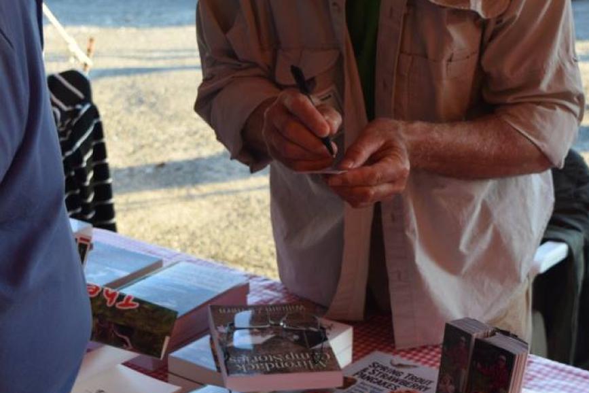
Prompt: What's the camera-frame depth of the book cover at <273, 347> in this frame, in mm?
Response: About 1837 mm from the camera.

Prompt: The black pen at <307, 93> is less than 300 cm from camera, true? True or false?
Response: True.

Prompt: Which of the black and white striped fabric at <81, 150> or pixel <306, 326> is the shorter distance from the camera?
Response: That's pixel <306, 326>.

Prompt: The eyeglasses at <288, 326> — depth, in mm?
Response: Its depth is about 1888 mm.

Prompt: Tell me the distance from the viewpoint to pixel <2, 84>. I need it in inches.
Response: 55.7 in from the camera.

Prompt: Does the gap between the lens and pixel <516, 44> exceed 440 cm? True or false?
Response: False.

